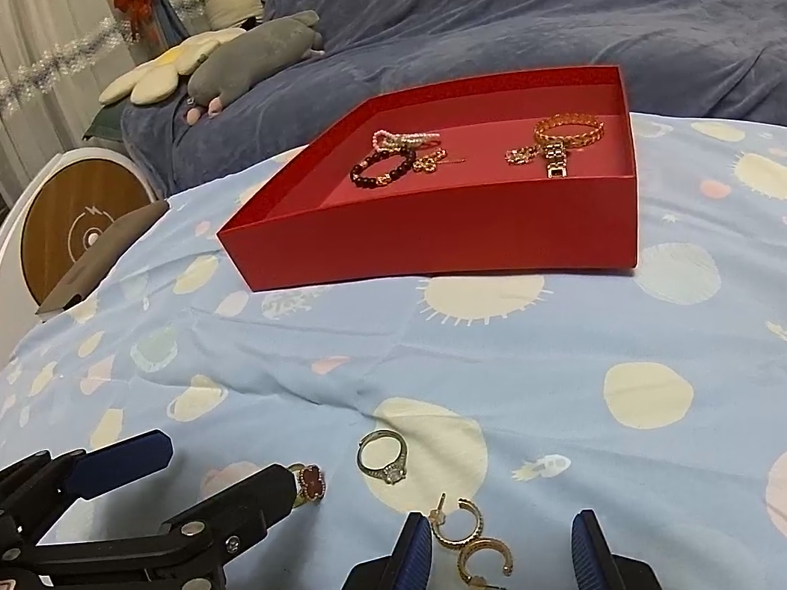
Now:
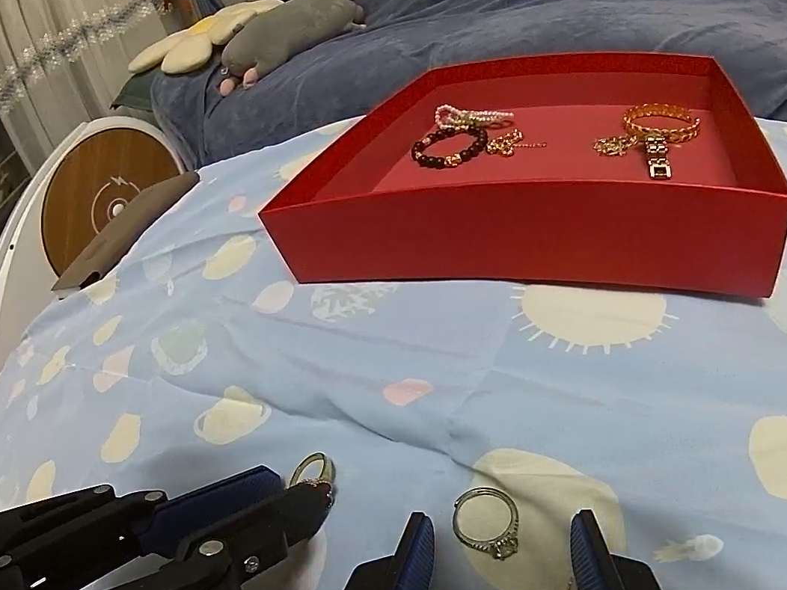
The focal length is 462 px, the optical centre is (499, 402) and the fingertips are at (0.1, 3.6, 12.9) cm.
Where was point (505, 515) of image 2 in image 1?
[396, 449]
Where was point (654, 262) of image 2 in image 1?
[540, 248]
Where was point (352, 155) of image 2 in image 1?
[300, 178]
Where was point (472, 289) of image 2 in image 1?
[389, 284]
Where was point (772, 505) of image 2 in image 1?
[624, 433]
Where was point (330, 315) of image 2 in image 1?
[276, 314]
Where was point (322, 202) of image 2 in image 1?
[273, 219]
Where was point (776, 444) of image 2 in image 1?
[631, 384]
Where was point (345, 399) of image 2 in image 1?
[283, 375]
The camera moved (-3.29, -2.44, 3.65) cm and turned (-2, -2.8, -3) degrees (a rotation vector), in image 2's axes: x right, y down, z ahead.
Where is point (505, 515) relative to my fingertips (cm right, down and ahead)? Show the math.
In image 1: (396, 449)
Lens distortion: small
With the camera's turn undone = (396, 449) rotated by (2, 2.8, 3) degrees = (418, 428)
Shift in x = 418 - 505 = -87 px
Pixels from centre = 418 - 499 = -81 px
Depth = (focal length * move right - pixels from centre * move ahead) / shift = (462 * (-3.29) - (-81) * 3.65) / (-87) = (-1519.98 - (-295.65)) / (-87) = -1224.33 / (-87) = 14.1 cm
Right of the camera = (x - centre x) * depth / focal length = (505 - 499) * 14.1 / 462 = 0.2 cm
Down from the camera = (y - centre y) * depth / focal length = (515 - 402) * 14.1 / 462 = 3.4 cm
From the fingertips = (right, down, depth) - fingertips = (0.2, 3.4, 14.1) - (0.1, 3.6, 12.9) = (0.1, -0.2, 1.2) cm
Between the fingers? maybe
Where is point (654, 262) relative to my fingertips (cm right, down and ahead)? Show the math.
In image 1: (540, 248)
Lens distortion: too large to triangulate
Estimated depth ~ 16.9 cm
Right of the camera ~ 6.1 cm
Down from the camera ~ -5.5 cm
From the fingertips = (right, down, depth) - fingertips = (6.1, -5.5, 16.9) - (0.1, 3.6, 12.9) = (6.0, -9.1, 4.0) cm
Between the fingers? no
